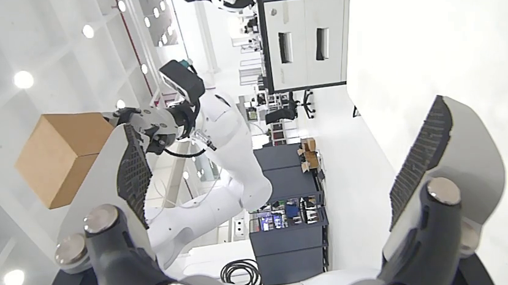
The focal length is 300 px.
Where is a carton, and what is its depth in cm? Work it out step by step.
Pixel: (65, 157)
Edge pixels: (35, 194), (82, 113)
Apparent size = √((82 - 35)² + (194 - 113)²) = 94 px
True size ≈ 11.0 cm
Distance = focal length × true size / apparent size = 300 × 11.0 / 94 = 35.1 cm
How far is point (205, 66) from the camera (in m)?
5.987
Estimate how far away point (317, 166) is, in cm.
418.2
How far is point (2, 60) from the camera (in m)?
3.288
